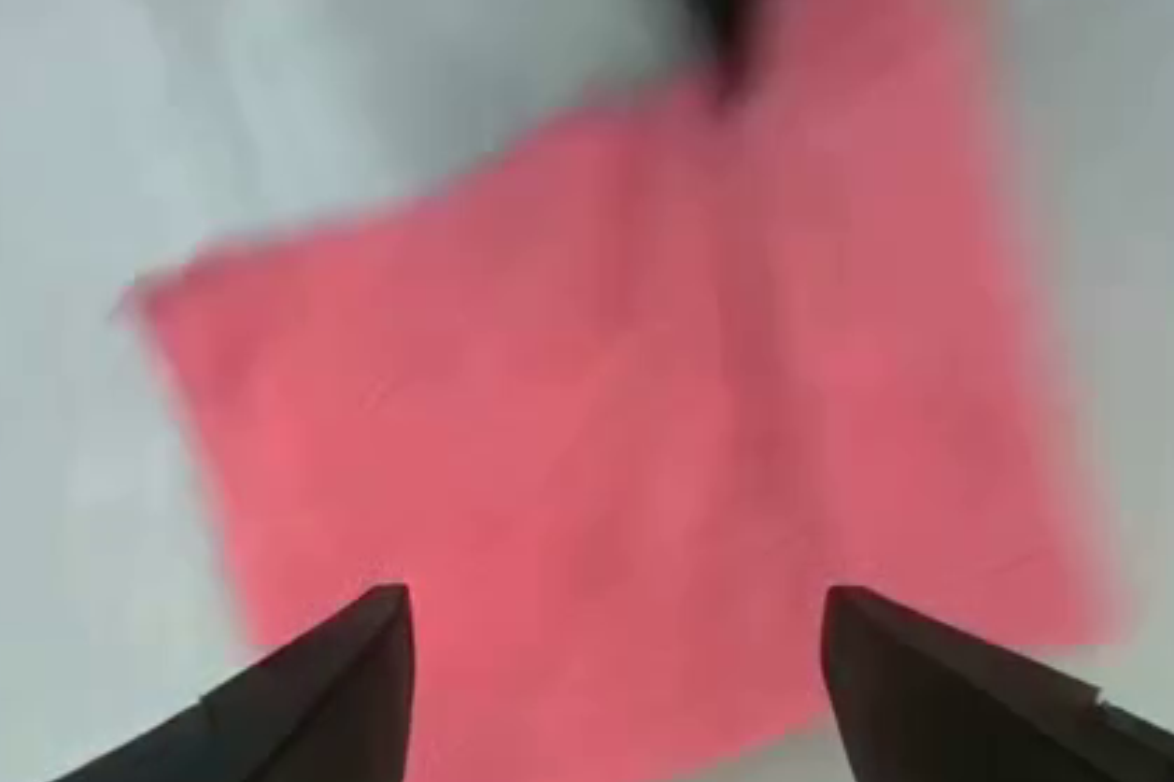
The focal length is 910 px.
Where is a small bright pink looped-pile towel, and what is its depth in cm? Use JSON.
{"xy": [623, 396], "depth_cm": 19.3}
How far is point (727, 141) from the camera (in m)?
0.20
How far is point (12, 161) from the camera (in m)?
0.22
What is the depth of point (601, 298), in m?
0.20
